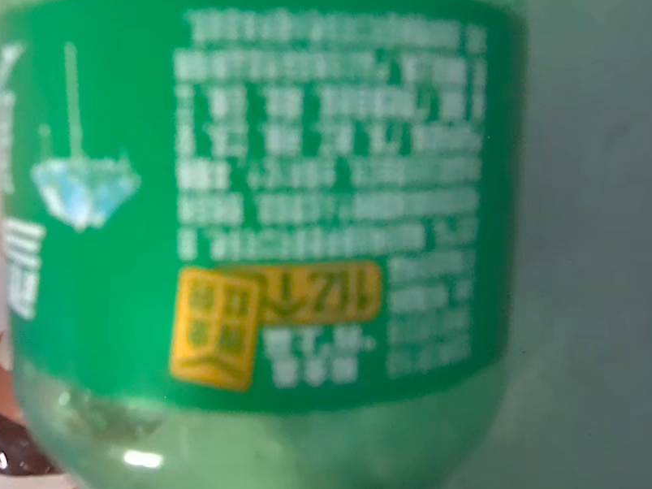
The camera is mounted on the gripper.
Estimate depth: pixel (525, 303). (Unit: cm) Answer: 8.3 centimeters or so.
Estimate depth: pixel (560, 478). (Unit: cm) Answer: 8.0 centimeters or so.
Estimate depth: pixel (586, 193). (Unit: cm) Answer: 7.8 centimeters or so.
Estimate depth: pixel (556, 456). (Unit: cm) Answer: 8.0 centimeters or so.
